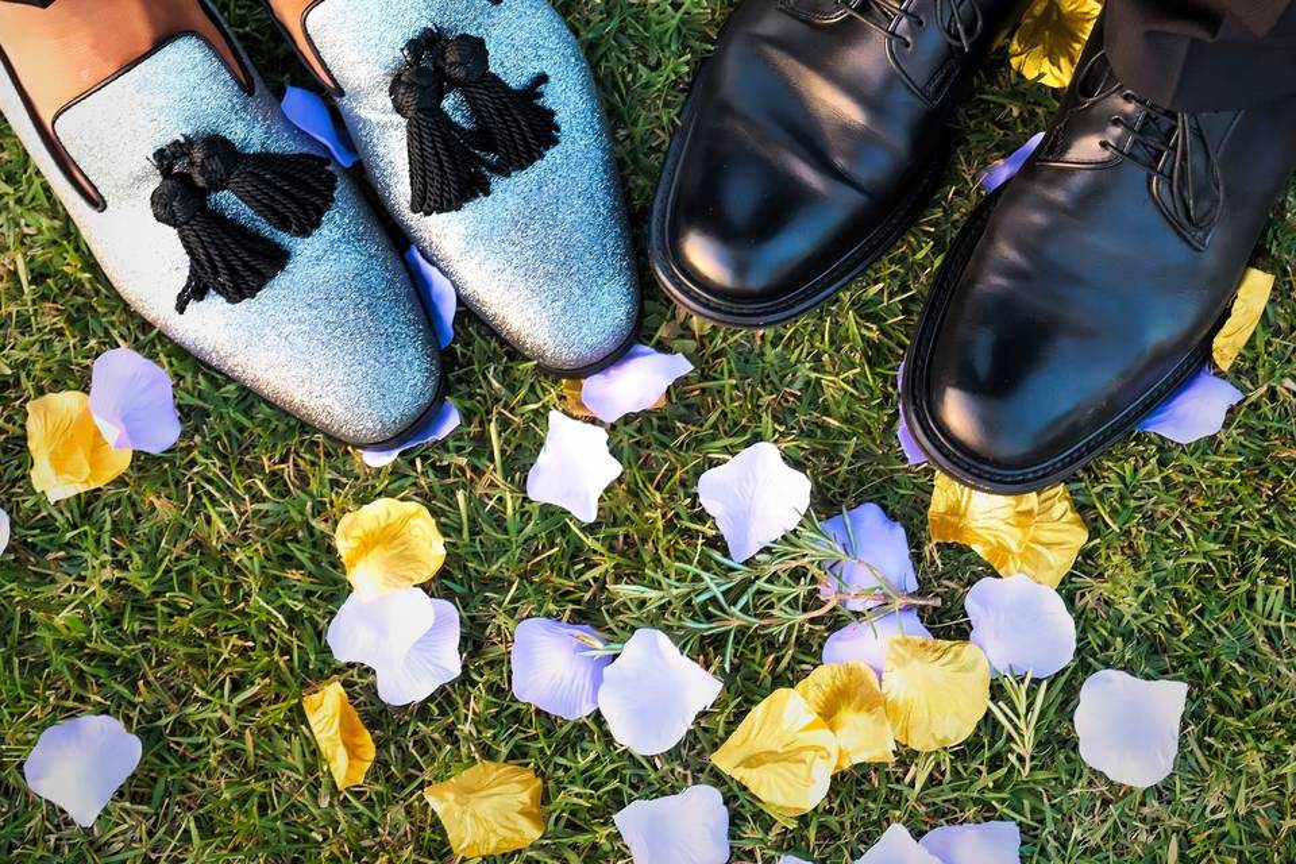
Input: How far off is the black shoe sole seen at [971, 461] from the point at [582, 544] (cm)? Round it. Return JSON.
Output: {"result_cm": 17}
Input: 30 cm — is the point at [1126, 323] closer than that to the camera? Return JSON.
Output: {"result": false}
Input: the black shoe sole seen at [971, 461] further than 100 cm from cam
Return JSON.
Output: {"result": false}
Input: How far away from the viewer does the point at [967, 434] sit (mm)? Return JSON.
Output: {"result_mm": 578}
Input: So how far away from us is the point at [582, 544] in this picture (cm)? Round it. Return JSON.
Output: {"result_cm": 63}
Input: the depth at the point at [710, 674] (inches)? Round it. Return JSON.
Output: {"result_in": 24}
